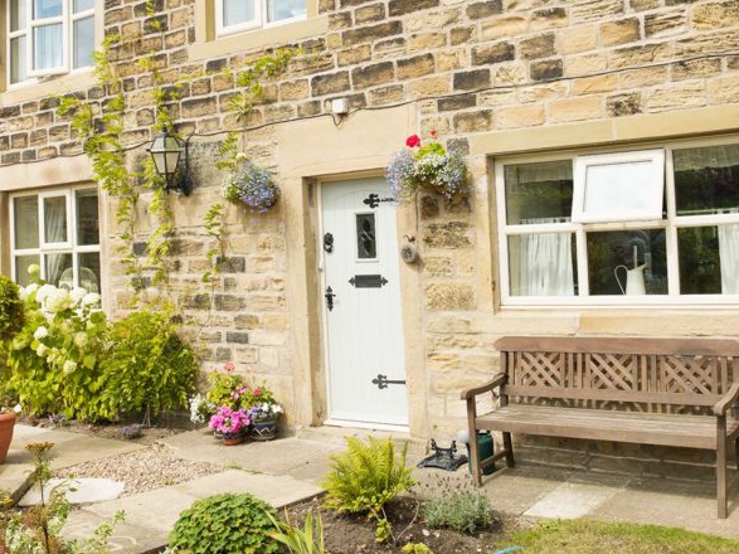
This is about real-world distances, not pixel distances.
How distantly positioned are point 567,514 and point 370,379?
2.65 meters

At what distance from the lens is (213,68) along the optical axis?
8.00 metres

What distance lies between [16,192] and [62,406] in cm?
281

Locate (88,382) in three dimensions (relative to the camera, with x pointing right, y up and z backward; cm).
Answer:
(-269, -101, -813)

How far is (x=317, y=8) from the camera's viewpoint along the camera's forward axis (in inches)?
289

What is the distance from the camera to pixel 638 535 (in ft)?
15.0

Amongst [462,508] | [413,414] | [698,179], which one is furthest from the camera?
[413,414]

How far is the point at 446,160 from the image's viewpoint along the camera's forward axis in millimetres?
6294

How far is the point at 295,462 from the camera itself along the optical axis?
6562 mm

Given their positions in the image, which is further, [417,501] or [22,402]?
[22,402]

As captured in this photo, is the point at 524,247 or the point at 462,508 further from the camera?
the point at 524,247

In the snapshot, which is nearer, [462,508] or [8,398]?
[462,508]

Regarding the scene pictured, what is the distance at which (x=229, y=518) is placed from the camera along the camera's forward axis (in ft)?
14.5

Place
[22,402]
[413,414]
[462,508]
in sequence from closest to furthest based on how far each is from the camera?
[462,508] → [413,414] → [22,402]

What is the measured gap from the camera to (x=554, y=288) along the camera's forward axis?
634 centimetres

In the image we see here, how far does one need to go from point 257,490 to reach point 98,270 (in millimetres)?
4421

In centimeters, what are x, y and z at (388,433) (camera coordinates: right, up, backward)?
(16, -133, -717)

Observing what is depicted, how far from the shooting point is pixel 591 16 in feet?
19.6

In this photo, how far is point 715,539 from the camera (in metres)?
4.45

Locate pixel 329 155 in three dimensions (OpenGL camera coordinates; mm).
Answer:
(-344, 1041, -7226)

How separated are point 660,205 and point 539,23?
162 centimetres

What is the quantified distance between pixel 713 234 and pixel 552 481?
201 centimetres

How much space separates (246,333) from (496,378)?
2738mm
